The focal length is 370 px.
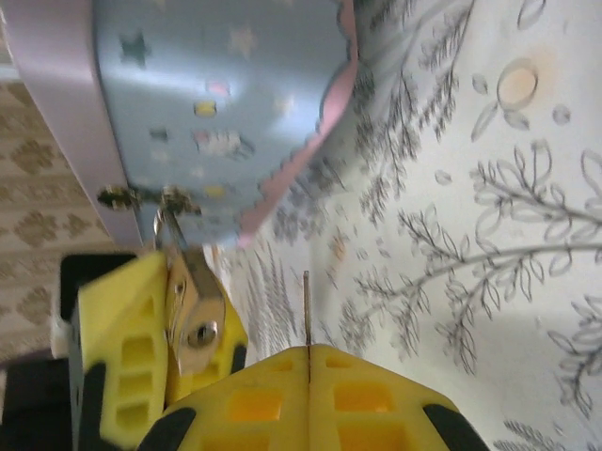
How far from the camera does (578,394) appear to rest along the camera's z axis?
68mm

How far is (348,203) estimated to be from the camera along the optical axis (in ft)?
0.477

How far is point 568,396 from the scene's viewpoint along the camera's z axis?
7.0cm

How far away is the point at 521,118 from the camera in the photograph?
0.074 metres

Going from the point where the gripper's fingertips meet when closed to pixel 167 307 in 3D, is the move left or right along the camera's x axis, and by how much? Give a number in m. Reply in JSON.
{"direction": "left", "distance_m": 0.045}

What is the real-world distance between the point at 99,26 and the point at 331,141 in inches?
3.66

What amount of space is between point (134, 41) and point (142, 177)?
0.057m

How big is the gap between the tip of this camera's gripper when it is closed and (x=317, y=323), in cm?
9.7

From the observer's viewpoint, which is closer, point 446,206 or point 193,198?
point 446,206

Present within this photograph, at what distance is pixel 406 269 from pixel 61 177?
78.4 centimetres

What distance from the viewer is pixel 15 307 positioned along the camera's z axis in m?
0.642

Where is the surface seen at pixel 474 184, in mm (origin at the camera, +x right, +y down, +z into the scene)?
(40, -10, 86)

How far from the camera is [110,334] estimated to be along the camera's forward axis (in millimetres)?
113

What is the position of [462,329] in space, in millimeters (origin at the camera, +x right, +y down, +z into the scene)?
(41, 27, 95)

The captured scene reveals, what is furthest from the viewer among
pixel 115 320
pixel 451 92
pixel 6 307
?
pixel 6 307

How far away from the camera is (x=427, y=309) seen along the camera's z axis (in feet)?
0.350

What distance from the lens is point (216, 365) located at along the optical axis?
0.135 m

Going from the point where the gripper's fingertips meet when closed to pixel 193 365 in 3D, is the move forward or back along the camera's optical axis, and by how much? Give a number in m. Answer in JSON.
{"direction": "forward", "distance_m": 0.021}

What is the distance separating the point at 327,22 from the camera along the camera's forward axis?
9.7cm

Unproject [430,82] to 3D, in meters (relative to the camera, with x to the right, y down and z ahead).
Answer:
(0.033, -0.038, 0.096)

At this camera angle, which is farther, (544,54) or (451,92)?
(451,92)

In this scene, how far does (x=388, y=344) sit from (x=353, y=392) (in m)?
0.060

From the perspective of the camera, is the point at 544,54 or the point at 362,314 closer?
the point at 544,54

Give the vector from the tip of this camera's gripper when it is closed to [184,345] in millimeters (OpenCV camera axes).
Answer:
(-37, 0, 15)

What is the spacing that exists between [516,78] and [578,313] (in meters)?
0.047

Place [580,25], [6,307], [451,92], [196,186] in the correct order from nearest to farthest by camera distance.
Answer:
[580,25] < [451,92] < [196,186] < [6,307]

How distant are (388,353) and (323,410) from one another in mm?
73
